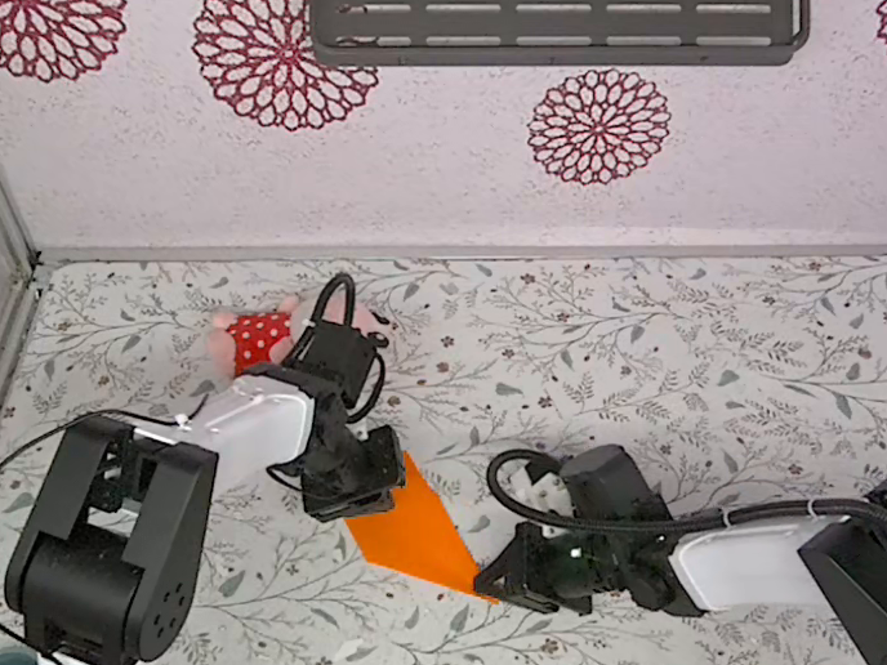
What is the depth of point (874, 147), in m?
1.169
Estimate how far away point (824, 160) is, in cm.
118.3
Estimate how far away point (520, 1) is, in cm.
96.0
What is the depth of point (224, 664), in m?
0.901
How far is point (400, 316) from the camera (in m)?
1.177
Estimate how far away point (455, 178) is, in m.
1.198
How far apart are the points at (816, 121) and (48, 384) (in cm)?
95.2
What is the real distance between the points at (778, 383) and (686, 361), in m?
0.105
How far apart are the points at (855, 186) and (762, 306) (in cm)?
20.1
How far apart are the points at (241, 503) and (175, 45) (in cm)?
50.4
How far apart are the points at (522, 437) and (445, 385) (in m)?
0.111
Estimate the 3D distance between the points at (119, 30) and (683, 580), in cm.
80.5
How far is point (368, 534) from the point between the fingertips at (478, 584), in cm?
12.5
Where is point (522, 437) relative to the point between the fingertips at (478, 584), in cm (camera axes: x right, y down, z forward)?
5.4, -13.4, 11.9
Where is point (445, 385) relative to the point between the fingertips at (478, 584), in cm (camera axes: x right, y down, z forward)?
-3.1, -18.9, 16.2
